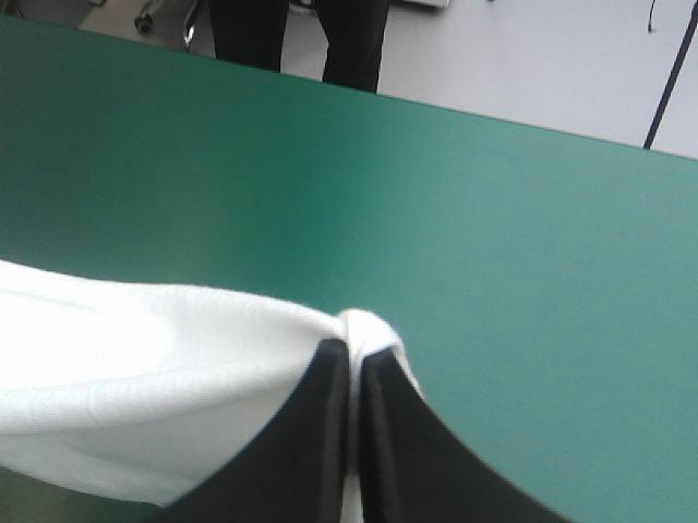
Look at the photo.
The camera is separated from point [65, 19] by 213.0cm.
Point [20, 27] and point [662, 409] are 92.7cm apart.
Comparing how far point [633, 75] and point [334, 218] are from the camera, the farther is point [633, 75].
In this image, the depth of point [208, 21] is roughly 198.9cm.
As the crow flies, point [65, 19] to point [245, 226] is 202.4cm.
